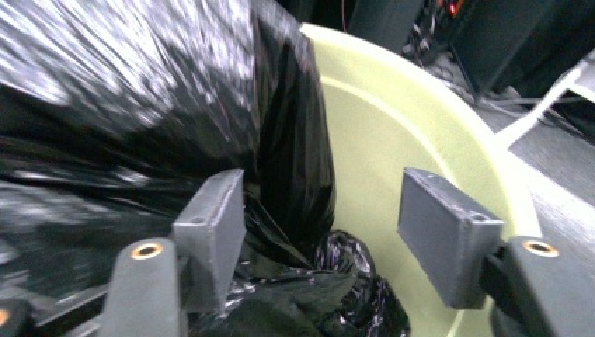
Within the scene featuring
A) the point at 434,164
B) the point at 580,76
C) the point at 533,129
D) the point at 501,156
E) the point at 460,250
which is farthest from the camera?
the point at 533,129

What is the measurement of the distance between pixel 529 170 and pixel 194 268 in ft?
5.728

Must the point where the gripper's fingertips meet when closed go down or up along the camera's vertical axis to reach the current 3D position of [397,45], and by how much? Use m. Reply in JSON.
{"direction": "up", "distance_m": 0.609}

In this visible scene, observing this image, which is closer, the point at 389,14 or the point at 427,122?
the point at 427,122

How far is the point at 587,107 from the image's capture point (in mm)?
1577

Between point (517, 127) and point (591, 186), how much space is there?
405 mm

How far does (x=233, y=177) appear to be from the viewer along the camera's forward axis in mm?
94

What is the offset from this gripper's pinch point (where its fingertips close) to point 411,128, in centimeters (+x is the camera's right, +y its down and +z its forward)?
(6.6, -3.3, 8.7)

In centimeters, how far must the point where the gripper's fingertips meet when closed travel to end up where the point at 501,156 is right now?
9.8

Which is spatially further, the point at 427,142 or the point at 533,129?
the point at 533,129

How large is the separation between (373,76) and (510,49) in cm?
149.0

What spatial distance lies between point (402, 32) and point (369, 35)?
0.502 ft

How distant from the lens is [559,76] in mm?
1564

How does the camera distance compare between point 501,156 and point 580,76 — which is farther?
point 580,76

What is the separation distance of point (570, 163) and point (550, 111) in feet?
1.119

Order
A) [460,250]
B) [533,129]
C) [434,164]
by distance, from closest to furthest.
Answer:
1. [460,250]
2. [434,164]
3. [533,129]

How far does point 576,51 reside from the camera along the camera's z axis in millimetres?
1494

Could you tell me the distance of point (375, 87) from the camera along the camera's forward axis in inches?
8.25

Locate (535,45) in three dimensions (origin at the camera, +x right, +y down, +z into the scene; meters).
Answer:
(1.256, -0.646, 1.594)

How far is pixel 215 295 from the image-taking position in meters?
0.073

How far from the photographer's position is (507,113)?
167.2cm

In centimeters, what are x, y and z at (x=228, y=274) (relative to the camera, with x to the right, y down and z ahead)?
(-1.8, 2.8, 8.0)

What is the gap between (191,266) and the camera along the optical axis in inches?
2.76

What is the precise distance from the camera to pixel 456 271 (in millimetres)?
74

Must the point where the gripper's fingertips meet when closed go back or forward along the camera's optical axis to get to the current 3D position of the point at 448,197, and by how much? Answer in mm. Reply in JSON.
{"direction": "back", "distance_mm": 32}

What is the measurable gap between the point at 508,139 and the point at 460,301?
68.86 inches

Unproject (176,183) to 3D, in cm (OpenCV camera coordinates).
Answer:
(-4.2, 0.5, 10.7)
